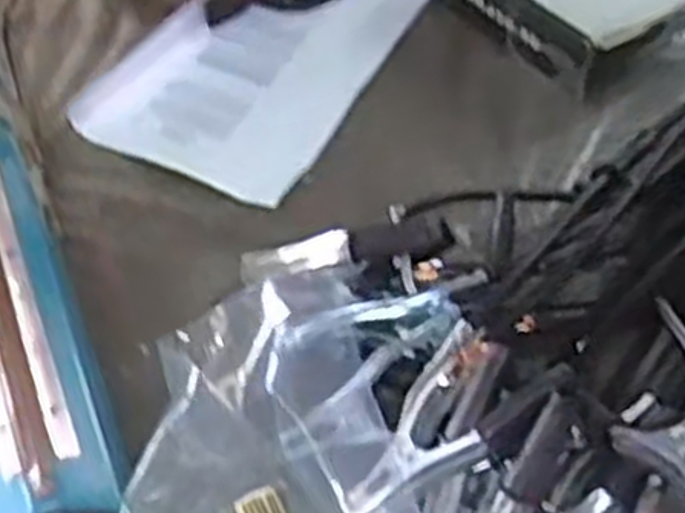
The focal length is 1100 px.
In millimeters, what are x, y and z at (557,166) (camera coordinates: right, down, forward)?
(154, -64, 790)

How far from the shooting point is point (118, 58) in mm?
870

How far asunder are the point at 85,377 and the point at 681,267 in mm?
367

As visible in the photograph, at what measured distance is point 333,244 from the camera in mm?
699

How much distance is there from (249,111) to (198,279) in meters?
0.169

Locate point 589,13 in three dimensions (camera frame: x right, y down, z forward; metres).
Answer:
(0.181, -0.179, 0.816)

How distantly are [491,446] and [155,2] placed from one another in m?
0.511

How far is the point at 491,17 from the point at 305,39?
14.7 centimetres

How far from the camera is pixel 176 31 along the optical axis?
34.78 inches

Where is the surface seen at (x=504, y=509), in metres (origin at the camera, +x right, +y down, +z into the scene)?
(0.088, 0.137, 0.589)

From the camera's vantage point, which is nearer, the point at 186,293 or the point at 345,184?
the point at 186,293

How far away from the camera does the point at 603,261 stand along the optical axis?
73.2 cm

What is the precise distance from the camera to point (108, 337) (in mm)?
742

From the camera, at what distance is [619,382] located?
735 mm

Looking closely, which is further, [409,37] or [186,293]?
[409,37]

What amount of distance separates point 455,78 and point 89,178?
0.289 m

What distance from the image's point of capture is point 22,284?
2.175 ft

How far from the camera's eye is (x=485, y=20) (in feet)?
2.792

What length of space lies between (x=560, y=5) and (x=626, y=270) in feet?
0.739

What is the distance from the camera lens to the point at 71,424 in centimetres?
60.9
